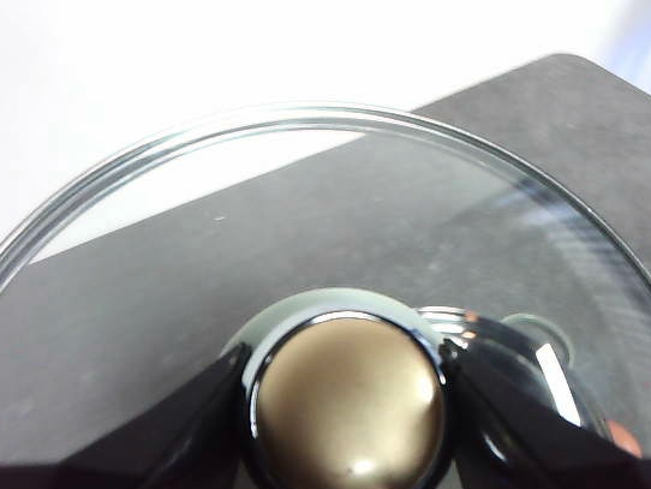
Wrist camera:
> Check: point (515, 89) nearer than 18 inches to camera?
no
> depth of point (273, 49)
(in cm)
66.3 centimeters
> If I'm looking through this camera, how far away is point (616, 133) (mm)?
858 millimeters
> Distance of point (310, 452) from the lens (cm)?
9.8 centimeters
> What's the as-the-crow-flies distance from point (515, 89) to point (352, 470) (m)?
0.962 meters
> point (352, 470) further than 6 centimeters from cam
yes
